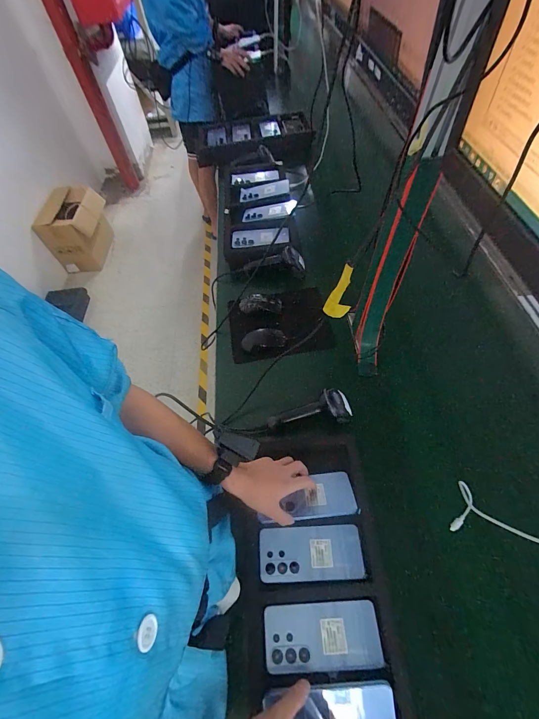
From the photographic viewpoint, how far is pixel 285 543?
1.668 feet

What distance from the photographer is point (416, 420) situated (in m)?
0.607

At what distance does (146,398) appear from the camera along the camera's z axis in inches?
16.24

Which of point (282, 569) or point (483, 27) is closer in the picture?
point (483, 27)

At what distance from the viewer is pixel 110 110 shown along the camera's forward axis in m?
2.003

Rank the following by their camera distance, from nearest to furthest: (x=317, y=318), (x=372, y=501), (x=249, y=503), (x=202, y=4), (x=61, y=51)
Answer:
(x=249, y=503) → (x=372, y=501) → (x=317, y=318) → (x=202, y=4) → (x=61, y=51)

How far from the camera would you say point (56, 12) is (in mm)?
1647

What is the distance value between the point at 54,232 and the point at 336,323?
1.809 metres

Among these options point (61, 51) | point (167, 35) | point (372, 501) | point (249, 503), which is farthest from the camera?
point (61, 51)

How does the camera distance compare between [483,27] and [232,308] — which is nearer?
[483,27]

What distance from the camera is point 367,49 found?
56.0cm

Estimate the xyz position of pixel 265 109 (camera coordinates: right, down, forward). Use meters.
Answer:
(-0.018, -1.100, 1.305)

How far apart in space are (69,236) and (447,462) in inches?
83.35

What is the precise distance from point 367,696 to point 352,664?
0.037 meters

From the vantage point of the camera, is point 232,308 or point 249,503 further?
point 232,308

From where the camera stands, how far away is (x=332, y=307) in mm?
489

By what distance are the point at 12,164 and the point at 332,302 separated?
192.6 cm

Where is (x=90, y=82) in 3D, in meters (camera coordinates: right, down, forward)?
(-1.119, -1.732, 1.860)

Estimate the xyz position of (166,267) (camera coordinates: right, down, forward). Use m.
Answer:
(-0.673, -0.605, 1.948)

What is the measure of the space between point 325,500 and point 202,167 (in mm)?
1387

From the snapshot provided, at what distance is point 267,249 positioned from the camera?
85.2 cm

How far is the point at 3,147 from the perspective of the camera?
143.9cm

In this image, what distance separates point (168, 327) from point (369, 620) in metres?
1.549
